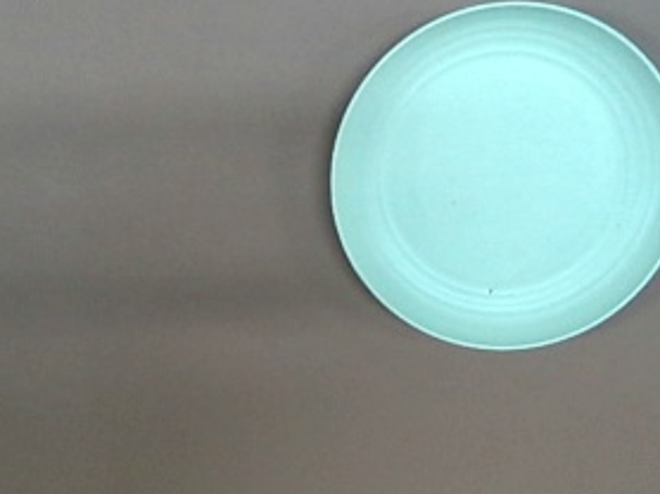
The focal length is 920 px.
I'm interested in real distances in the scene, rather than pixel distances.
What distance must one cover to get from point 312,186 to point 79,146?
161 mm

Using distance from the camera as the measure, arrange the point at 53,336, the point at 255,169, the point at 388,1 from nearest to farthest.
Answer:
the point at 388,1, the point at 255,169, the point at 53,336

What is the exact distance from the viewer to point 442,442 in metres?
0.669

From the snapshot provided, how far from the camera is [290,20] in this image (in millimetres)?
592

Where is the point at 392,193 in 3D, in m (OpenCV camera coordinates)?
(0.042, -0.035, 0.613)

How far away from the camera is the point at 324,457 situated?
0.683m

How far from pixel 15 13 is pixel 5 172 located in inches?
4.25

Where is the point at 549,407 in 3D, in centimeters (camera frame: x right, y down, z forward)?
(15.7, 11.5, 65.1)

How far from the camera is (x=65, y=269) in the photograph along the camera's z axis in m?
0.660

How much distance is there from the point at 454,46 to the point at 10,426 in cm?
43.5

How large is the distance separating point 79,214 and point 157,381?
13.5 cm

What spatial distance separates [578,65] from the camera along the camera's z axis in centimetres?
57.8

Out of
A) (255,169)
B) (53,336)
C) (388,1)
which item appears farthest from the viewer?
(53,336)

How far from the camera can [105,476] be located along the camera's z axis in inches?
27.86

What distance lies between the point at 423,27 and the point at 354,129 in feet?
0.249

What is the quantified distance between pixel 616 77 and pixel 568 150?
5.3 cm

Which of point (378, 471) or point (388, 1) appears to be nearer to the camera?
point (388, 1)

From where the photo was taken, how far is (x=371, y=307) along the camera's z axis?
64.3 centimetres

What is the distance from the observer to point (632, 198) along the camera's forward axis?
59.6 cm

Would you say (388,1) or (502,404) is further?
(502,404)

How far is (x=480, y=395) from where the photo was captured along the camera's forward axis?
65.4 centimetres

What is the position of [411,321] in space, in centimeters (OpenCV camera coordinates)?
(5.6, 5.1, 62.3)

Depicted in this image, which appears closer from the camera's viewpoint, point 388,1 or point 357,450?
point 388,1
